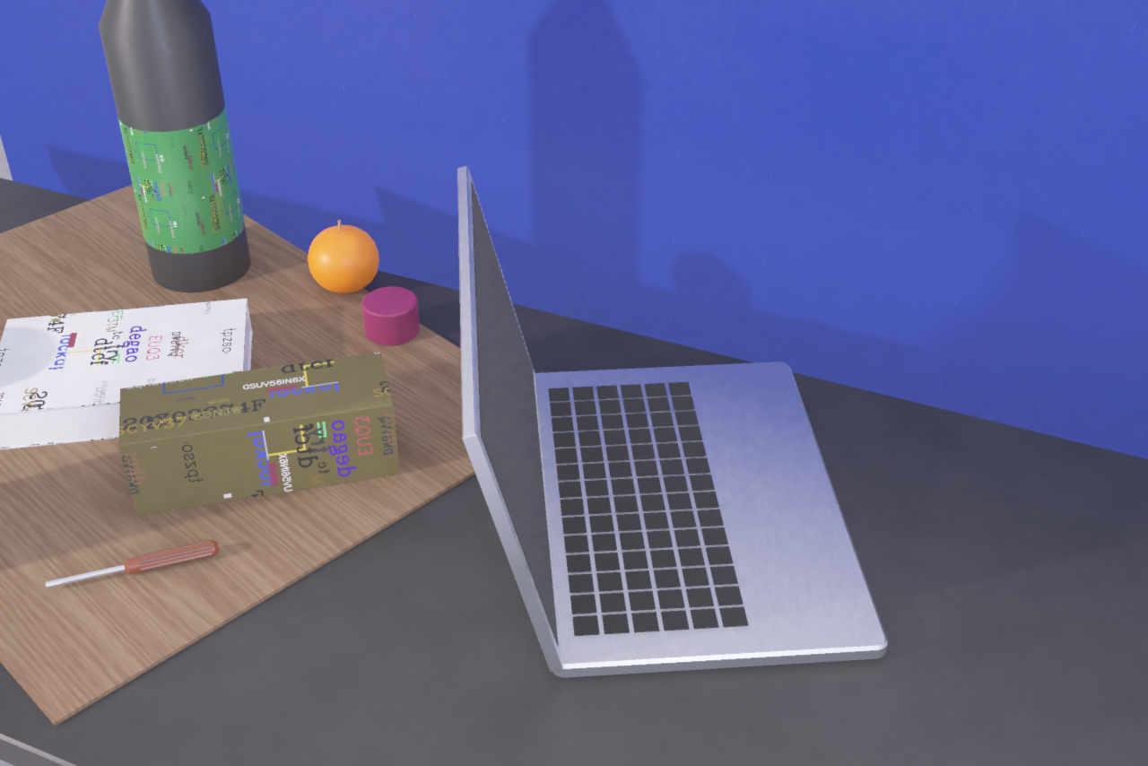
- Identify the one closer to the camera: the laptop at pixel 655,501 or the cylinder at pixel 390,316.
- The laptop.
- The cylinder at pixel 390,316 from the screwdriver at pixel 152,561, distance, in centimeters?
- ~30.0 centimeters.
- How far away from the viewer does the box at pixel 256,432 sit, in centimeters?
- ~94.6 centimeters.
